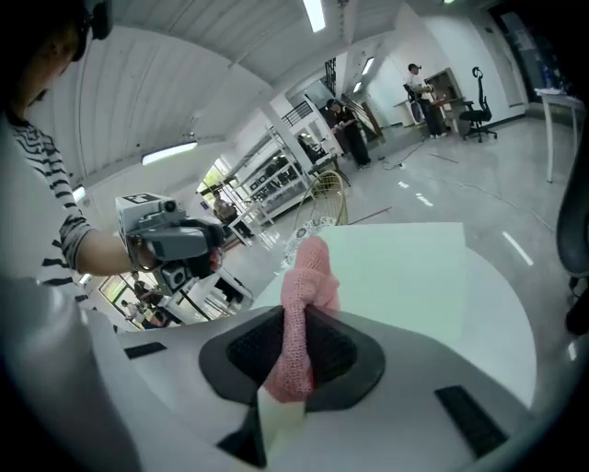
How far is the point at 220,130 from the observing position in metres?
2.749

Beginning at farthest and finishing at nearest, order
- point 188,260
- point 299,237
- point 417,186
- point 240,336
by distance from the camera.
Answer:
point 417,186 > point 299,237 > point 188,260 > point 240,336

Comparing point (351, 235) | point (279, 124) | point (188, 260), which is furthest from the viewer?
point (279, 124)

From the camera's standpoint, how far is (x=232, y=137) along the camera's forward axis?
313.1 cm

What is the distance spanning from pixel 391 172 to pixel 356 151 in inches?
49.05

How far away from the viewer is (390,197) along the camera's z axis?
4.772ft

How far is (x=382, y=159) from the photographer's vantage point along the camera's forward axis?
8.263 feet

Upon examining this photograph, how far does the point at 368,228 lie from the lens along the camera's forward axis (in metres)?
0.228

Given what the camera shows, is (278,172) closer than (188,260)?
No

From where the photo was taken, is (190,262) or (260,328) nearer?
(260,328)

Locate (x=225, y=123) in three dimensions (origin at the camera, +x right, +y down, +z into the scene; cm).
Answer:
(-167.7, -274.1, 262.3)

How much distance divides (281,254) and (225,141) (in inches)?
138.89

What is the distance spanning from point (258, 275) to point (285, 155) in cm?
261.6

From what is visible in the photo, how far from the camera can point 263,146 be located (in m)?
3.169

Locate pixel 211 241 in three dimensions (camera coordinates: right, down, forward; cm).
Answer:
(-8.4, 0.5, 12.9)

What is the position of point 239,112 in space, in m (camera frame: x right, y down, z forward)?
(-1.292, -2.967, 2.521)

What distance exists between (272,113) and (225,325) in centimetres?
385.7

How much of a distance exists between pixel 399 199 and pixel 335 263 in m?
1.645

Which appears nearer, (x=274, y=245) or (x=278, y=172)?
(x=274, y=245)

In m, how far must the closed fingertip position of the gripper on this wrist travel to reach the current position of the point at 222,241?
0.092

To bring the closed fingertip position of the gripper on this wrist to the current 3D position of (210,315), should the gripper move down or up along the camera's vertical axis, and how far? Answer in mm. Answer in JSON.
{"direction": "down", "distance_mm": 1156}

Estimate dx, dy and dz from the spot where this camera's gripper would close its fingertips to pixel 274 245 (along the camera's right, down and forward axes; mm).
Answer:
(-340, 102, 2346)

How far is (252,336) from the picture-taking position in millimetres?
66

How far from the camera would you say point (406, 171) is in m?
1.623

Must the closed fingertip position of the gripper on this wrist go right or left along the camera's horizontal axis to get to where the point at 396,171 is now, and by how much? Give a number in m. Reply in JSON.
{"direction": "right", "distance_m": 1.625}

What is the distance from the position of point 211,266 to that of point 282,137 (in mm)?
3555

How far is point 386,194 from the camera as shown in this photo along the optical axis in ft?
5.163
